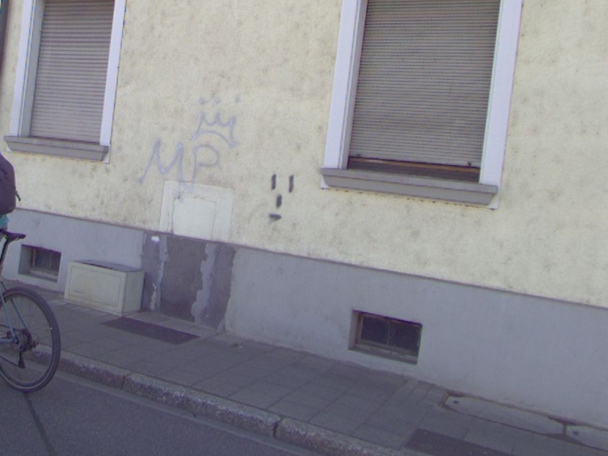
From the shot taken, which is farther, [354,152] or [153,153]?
[153,153]

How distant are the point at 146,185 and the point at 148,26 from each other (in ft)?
5.57

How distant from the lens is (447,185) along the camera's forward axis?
6.55m

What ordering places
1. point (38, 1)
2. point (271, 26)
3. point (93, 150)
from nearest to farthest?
point (271, 26) → point (93, 150) → point (38, 1)

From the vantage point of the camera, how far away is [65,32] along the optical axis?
325 inches

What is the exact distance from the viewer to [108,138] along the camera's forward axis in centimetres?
781

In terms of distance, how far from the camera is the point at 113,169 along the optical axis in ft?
25.6

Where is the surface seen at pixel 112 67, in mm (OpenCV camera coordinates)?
(-2121, -1730, 7784)

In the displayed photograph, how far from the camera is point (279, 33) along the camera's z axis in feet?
23.5

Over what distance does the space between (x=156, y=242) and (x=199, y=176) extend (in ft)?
2.70

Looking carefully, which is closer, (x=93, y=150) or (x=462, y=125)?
(x=462, y=125)

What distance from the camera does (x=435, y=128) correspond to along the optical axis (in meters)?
6.86

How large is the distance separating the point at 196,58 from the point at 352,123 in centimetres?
177

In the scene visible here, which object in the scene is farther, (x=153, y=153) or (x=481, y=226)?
(x=153, y=153)

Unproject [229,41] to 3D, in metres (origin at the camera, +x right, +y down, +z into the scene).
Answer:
(-0.76, -1.85, 7.35)

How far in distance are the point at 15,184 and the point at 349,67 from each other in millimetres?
3464

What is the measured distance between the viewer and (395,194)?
674cm

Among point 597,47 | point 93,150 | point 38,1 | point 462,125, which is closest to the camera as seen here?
point 597,47

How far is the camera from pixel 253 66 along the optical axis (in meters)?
7.25

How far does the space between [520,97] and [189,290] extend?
11.5ft

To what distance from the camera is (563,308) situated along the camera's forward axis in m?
6.33

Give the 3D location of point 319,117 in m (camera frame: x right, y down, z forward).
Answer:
(0.13, -1.02, 7.06)

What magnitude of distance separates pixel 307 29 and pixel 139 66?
1923 mm
